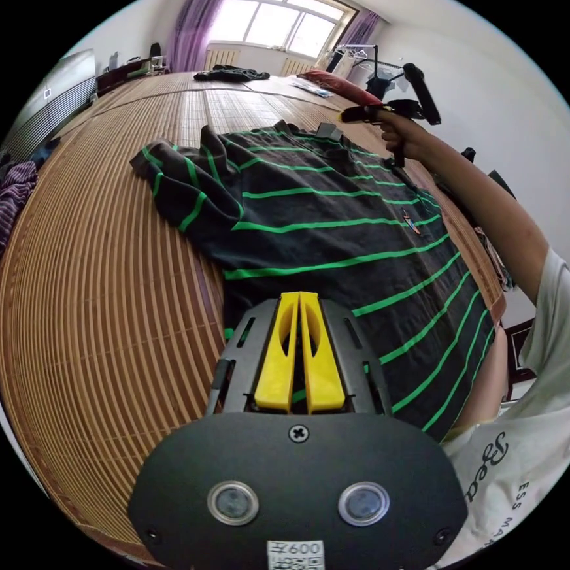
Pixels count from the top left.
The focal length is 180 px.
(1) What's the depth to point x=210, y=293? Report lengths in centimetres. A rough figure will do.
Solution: 21 centimetres
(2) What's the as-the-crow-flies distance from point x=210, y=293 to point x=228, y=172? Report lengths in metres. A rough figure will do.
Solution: 0.22 metres
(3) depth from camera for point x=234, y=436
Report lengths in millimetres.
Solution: 45 millimetres
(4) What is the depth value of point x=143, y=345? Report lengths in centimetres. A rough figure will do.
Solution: 16 centimetres
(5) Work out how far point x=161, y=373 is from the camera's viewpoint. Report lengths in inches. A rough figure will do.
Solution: 6 inches
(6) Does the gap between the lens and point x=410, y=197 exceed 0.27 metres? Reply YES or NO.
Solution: YES
